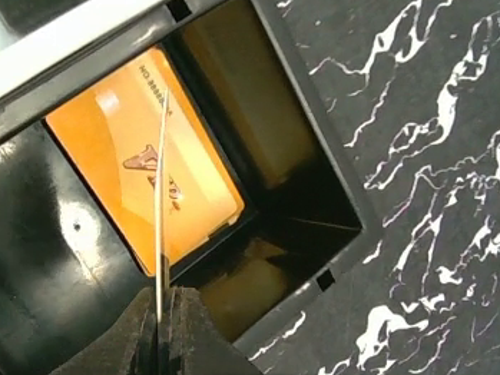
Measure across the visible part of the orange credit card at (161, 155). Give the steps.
Physical size ≈ 5.8 cm
Edges: (98, 197), (204, 129)
Size in the image = √((204 − 98)² + (197 − 129)²) = 126 px
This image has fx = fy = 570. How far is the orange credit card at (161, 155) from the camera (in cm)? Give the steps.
Distance from the camera = focal length × physical size ÷ size in the image = 570 × 5.8 ÷ 126 = 26.2 cm
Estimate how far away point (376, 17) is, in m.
0.310
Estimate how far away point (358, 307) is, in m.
0.327
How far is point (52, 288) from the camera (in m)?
0.249
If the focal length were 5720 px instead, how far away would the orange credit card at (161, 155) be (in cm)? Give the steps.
Distance from the camera = focal length × physical size ÷ size in the image = 5720 × 5.8 ÷ 126 = 263.3 cm
